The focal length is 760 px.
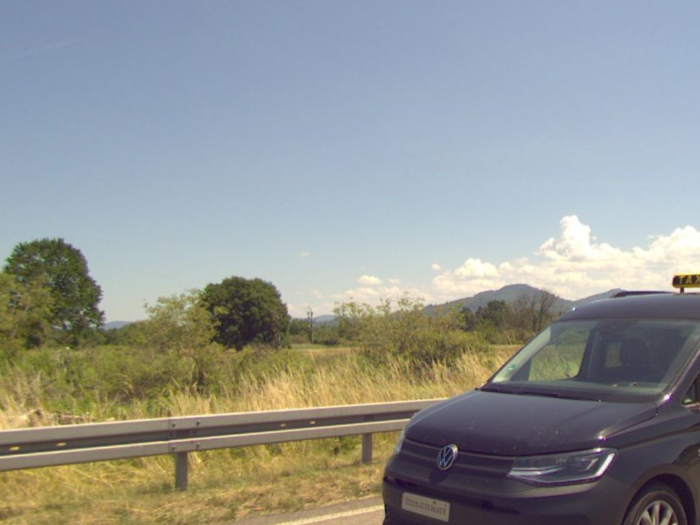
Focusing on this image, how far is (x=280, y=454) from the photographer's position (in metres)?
9.75

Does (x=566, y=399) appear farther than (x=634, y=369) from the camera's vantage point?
No

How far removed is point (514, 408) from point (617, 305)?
163 cm

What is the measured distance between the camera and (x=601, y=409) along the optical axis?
4.37 meters

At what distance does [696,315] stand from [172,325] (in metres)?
25.3

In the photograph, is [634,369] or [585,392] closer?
[585,392]

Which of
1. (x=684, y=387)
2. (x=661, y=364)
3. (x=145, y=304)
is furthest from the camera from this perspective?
(x=145, y=304)

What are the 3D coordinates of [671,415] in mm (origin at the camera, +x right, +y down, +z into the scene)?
(1887, 856, 4244)

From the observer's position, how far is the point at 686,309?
17.2 ft

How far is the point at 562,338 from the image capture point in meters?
5.86

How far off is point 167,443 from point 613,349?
3.90 m

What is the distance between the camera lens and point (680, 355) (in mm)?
6598

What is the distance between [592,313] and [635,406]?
1766mm

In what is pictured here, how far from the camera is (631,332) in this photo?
6422 millimetres

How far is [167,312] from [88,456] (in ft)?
75.6

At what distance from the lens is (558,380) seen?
5513 mm

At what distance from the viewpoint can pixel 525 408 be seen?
15.4ft

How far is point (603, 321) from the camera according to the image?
5782 millimetres

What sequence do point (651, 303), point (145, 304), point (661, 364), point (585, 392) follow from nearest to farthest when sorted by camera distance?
point (585, 392) < point (651, 303) < point (661, 364) < point (145, 304)

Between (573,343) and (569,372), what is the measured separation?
399mm

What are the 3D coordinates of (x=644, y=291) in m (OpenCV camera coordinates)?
(2.54, 0.23, 6.35)

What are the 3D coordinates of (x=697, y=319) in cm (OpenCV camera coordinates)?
(243, 37, 510)

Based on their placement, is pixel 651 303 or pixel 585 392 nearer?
pixel 585 392
